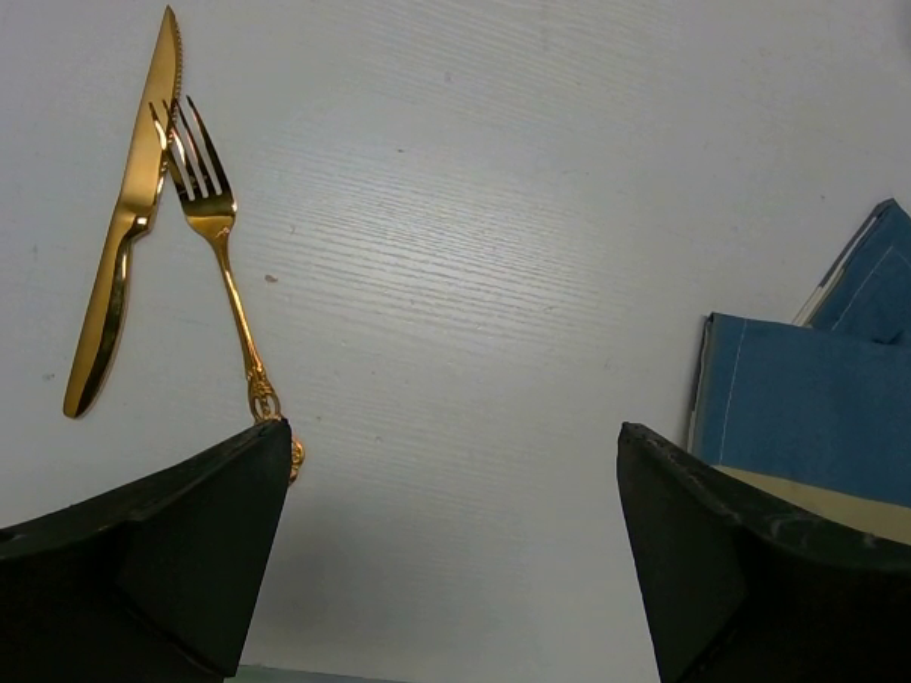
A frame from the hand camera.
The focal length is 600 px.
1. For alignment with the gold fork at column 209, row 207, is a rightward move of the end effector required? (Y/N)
N.
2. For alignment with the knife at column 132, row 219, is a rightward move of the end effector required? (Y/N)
N.
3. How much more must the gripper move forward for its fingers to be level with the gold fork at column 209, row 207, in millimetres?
180 millimetres.
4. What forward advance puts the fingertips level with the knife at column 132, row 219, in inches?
6.6 inches.
